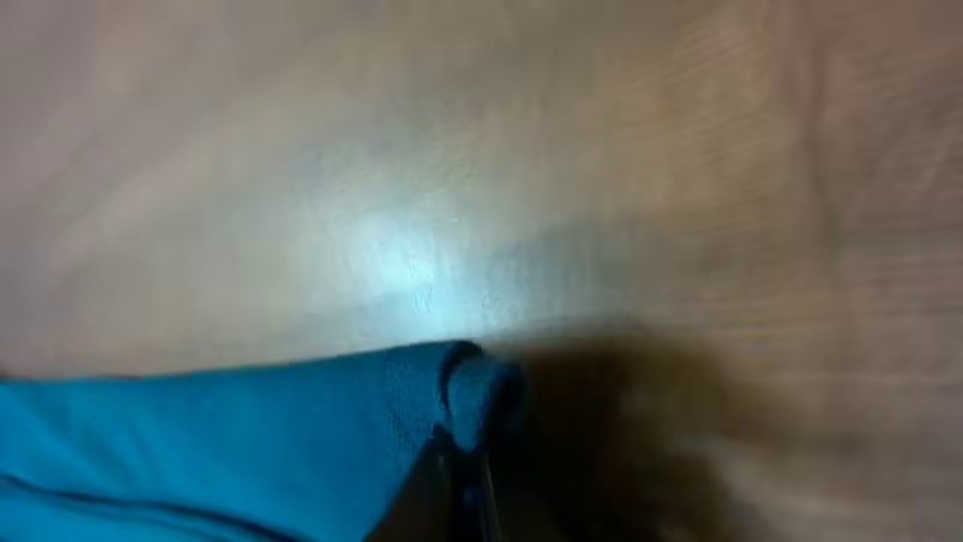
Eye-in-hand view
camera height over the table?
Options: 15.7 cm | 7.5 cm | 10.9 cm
10.9 cm
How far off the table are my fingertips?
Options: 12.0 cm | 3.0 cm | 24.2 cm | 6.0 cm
3.0 cm
